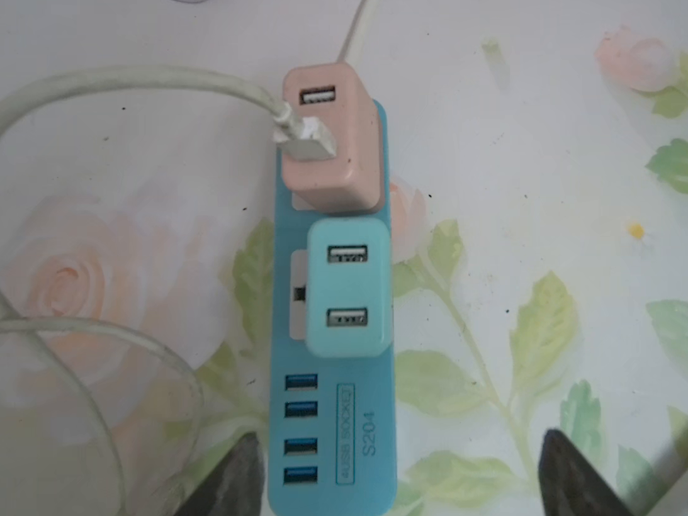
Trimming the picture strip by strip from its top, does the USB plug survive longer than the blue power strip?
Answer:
no
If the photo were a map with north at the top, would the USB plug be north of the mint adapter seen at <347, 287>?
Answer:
yes
